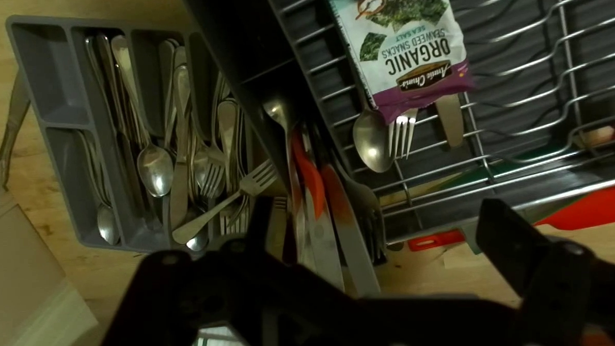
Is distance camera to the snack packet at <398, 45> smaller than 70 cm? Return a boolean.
True
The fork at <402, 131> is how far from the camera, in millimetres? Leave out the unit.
375
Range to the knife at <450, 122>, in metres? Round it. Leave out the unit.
0.37
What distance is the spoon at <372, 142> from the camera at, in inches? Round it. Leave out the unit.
15
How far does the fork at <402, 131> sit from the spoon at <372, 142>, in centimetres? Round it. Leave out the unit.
3
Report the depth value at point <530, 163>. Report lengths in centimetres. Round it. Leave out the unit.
39
